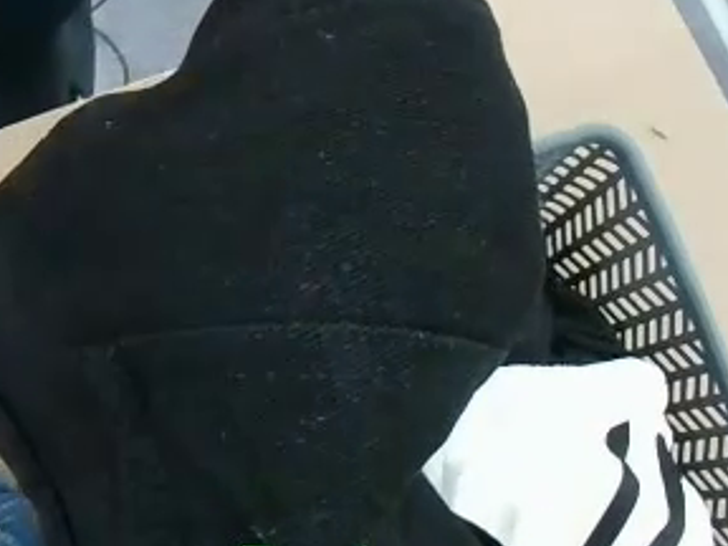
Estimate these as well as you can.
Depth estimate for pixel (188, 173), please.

It's 0.147 metres away.

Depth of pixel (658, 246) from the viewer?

The depth is 0.452 metres.

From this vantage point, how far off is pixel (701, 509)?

About 0.359 metres.

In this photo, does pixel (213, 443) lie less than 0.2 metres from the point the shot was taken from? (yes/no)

yes

